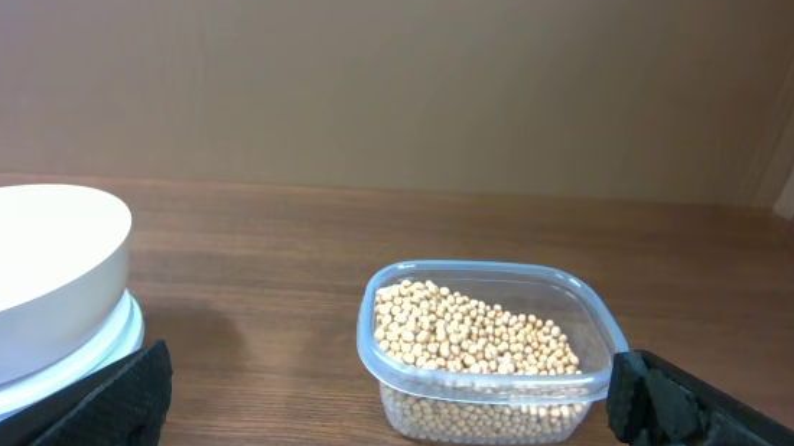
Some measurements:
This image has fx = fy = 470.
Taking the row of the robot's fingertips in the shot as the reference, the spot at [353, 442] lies below it.
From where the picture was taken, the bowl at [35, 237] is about 0.351 metres away.
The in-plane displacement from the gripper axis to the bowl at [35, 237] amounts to 0.276 metres left and 0.101 metres down.
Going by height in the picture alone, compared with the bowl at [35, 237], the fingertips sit lower.
